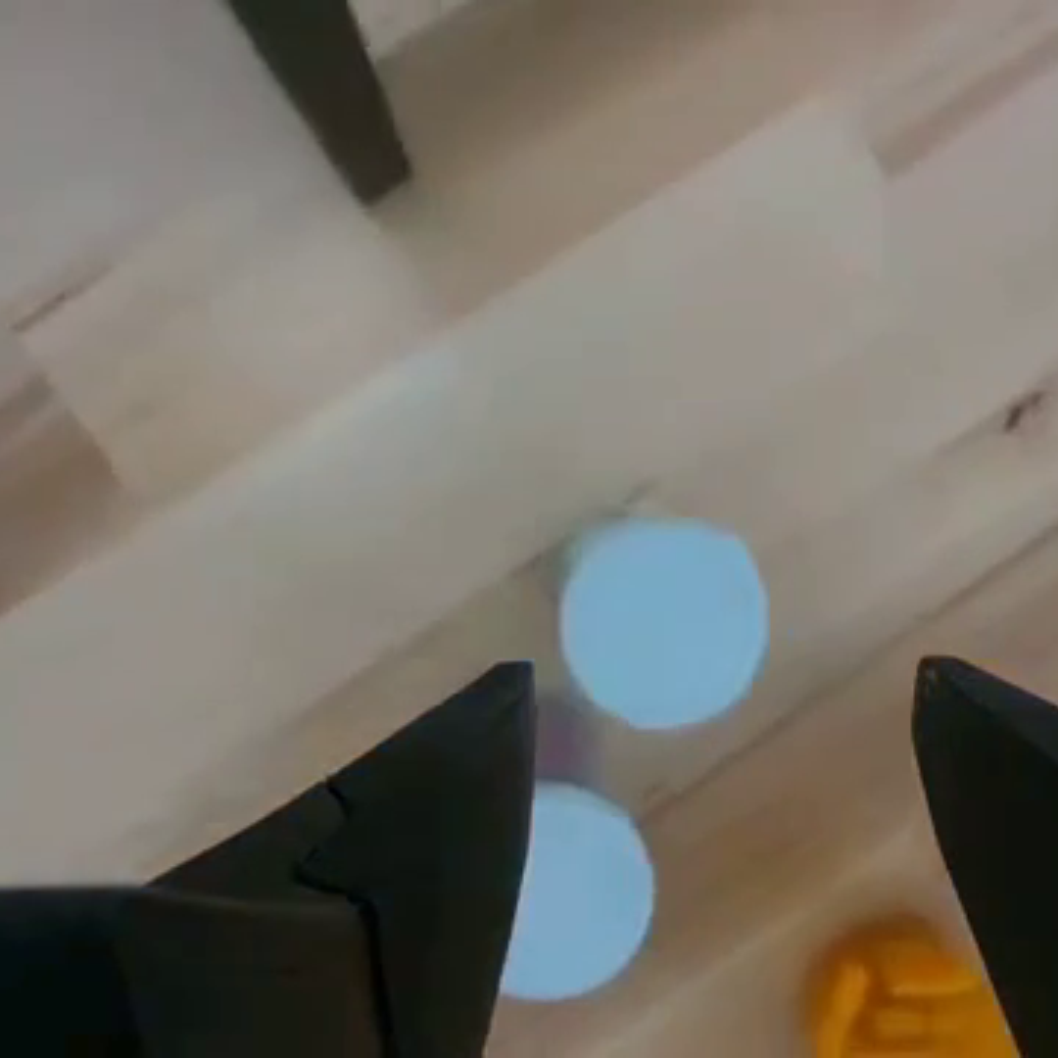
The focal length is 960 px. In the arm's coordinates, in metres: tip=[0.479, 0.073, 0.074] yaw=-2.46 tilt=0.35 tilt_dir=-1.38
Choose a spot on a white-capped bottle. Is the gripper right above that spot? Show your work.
White-capped bottle: pixel (665, 621)
Going straight down, the gripper lands at: (711, 693)
Gap right in the picture ≈ -0.006 m
Gap up in the picture ≈ 0.009 m
Picture right, in the arm's axes = (cos(yaw), sin(yaw)) = (cos(-2.46), sin(-2.46)) = (-0.777, -0.630)
Picture up, in the arm's axes = (-sin(yaw), cos(yaw)) = (0.630, -0.777)
Move = gap right * picture right + gap up * picture up = -0.006 * (-0.777, -0.630) + 0.009 * (0.630, -0.777) = (0.010, -0.003) m
Goal = tip + move = (0.479, 0.073) + (0.010, -0.003) = (0.489, 0.070) m
Length of the move = sqrt(0.010^2 + (-0.003)^2) = 0.010 m
Lined up (within 0.02 m)? 0.010 < 0.02, so yes
